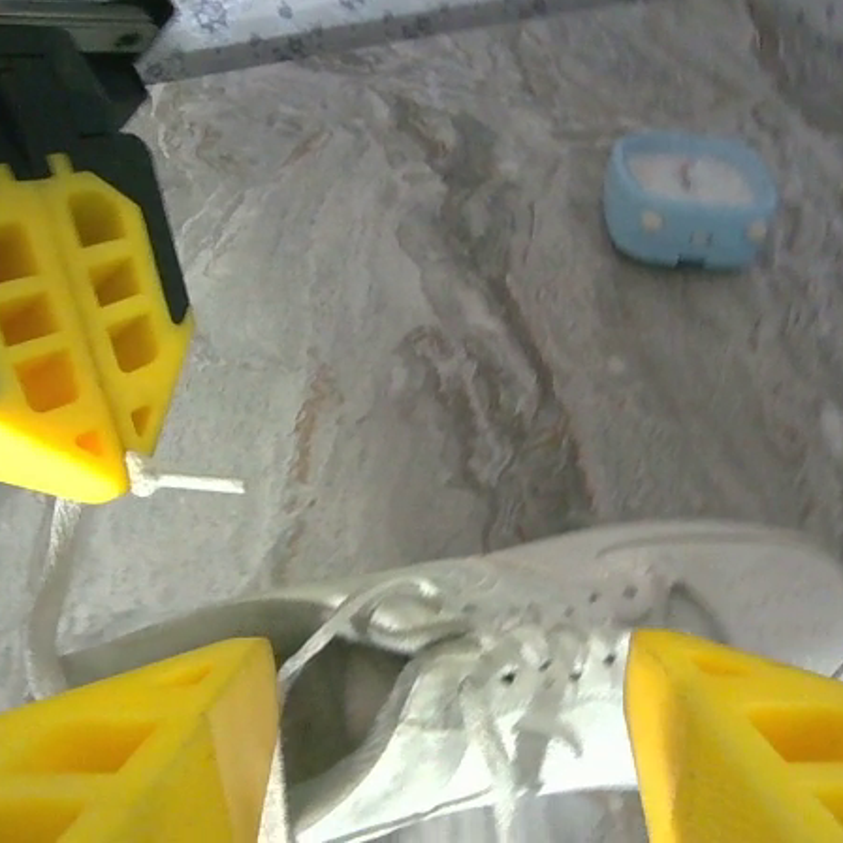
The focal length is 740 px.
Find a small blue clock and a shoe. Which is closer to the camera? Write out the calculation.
Small blue clock: at (691, 202), depth: about 40.4 cm
Shoe: at (448, 683), depth: about 19.2 cm
Depths: 19.2 < 40.4
Closer to the camera: shoe
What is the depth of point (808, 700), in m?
0.072
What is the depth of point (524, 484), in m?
0.347
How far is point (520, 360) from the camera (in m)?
0.393
